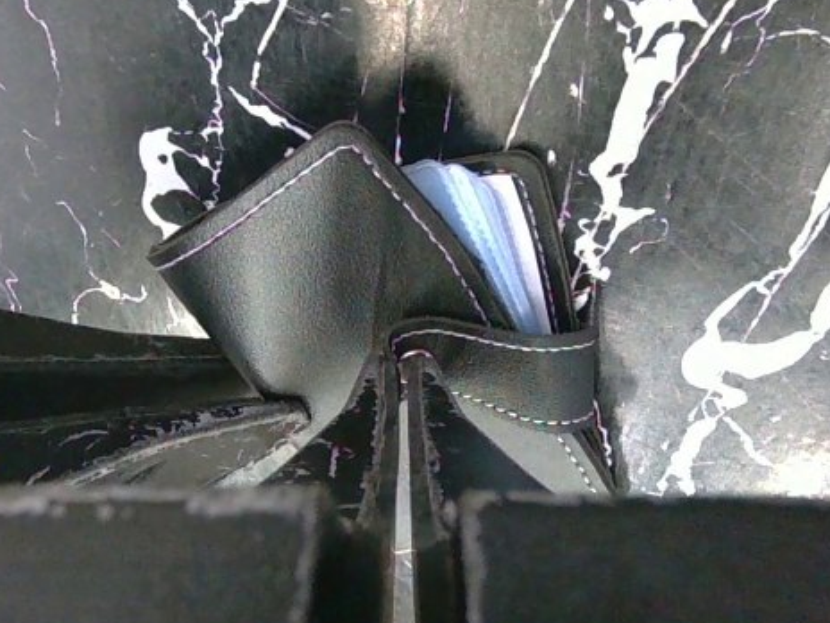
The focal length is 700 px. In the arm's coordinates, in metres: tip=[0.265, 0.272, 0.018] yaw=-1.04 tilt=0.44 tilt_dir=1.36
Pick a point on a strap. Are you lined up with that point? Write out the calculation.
Strap: pixel (507, 367)
Where the gripper would land: (433, 326)
Gap right in the picture ~ 0.021 m
Gap up in the picture ~ 0.005 m (measured in the arm's xy plane; from this camera angle, the point appears below the landing spot)
Picture right, in the arm's axes = (cos(yaw), sin(yaw)) = (cos(-1.04), sin(-1.04)) = (0.506, -0.862)
Picture up, in the arm's axes = (-sin(yaw), cos(yaw)) = (0.862, 0.506)
Move = gap right * picture right + gap up * picture up = 0.021 * (0.506, -0.862) + 0.005 * (0.862, 0.506) = (0.015, -0.016) m
Target = tip + move = (0.265, 0.272) + (0.015, -0.016) = (0.280, 0.256) m
Length of the move = sqrt(0.015**2 + (-0.016)**2) = 0.022 m
Lined up (within 0.02 m)? 0.022 >= 0.02, so no
